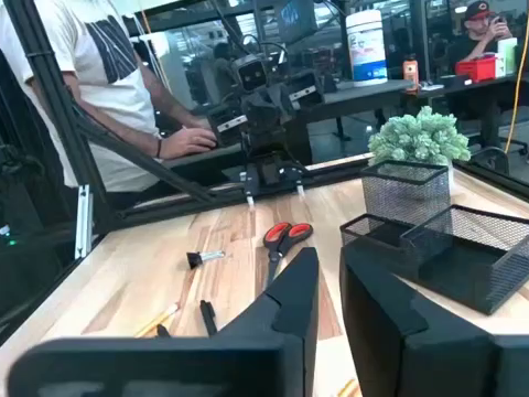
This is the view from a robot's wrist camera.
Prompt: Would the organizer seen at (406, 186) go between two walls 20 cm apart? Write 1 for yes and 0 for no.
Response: 1

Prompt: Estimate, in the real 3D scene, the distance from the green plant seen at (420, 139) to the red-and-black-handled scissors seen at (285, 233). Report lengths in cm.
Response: 24.8

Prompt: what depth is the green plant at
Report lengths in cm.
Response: 53.6

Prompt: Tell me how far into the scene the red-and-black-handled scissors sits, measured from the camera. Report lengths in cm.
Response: 55.5

